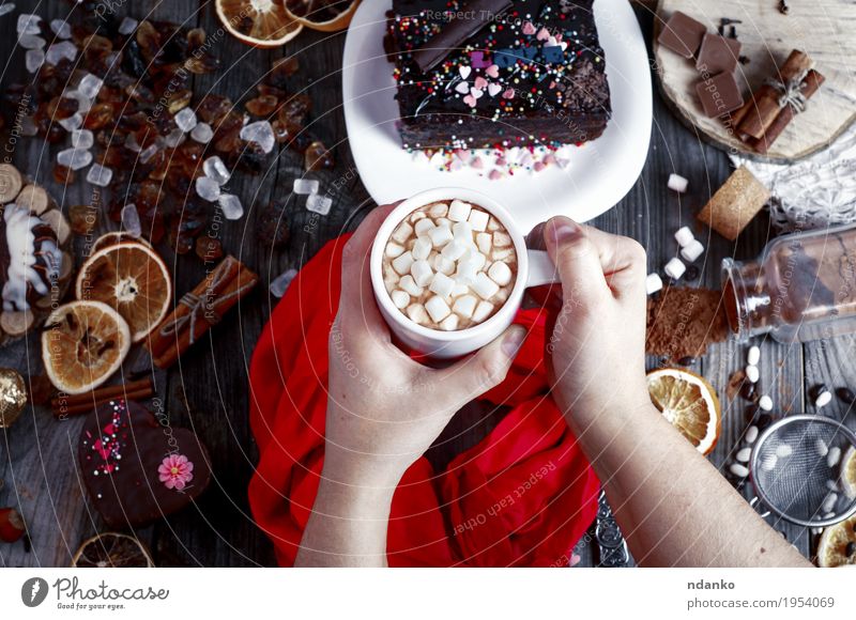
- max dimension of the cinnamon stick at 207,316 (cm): 9.2
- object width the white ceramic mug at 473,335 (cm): 8.5
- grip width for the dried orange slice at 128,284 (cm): 6.5
